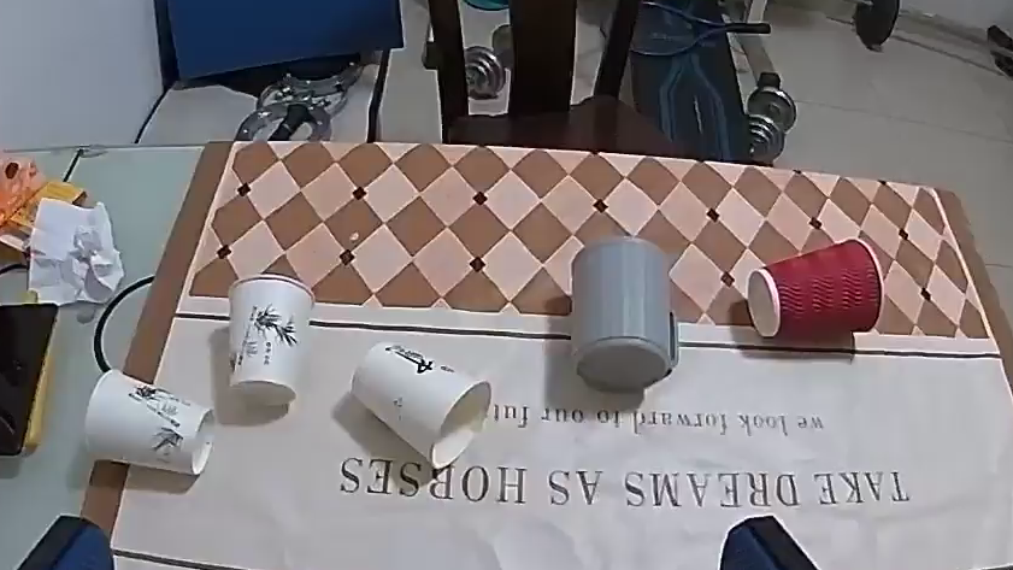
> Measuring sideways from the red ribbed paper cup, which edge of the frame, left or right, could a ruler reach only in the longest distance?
left
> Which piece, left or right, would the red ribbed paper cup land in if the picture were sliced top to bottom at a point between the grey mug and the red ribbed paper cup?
right
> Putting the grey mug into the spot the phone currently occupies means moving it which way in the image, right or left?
left
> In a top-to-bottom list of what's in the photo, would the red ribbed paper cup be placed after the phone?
no
